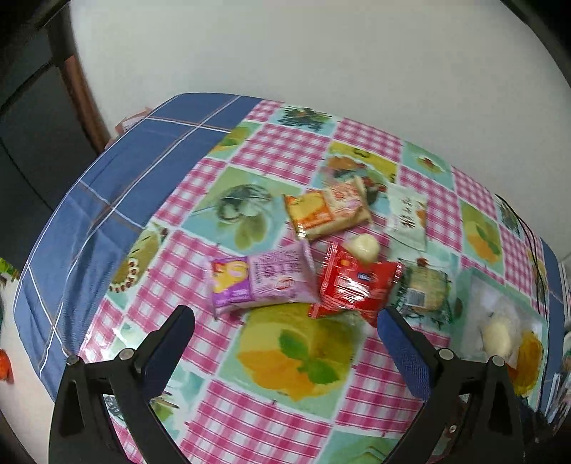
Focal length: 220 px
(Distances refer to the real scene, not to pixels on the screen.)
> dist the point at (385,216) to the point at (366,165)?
roughly 0.09 m
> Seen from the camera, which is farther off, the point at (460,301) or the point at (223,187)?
the point at (223,187)
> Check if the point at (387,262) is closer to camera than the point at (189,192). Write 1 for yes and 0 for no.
1
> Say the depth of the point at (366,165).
roughly 0.30 m
